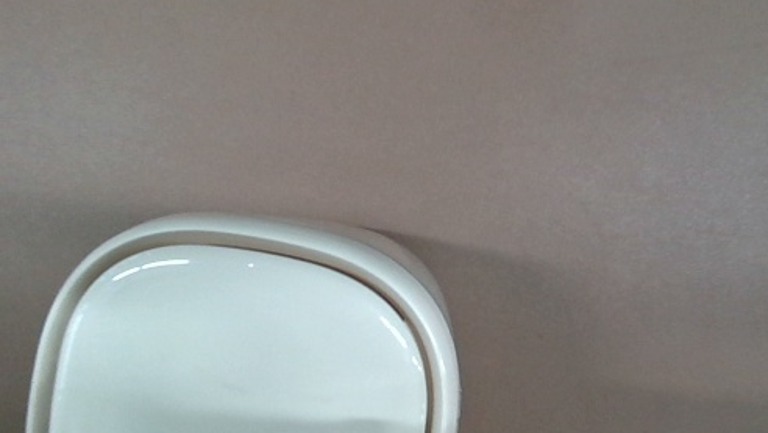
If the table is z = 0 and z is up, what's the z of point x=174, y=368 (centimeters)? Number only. 12.7
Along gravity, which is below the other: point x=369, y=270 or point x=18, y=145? point x=18, y=145
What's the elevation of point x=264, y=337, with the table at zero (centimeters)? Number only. 12.7
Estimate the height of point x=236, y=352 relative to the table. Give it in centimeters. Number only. 12.7
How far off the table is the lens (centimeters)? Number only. 29.9
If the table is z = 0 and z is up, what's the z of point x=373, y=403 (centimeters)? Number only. 12.7
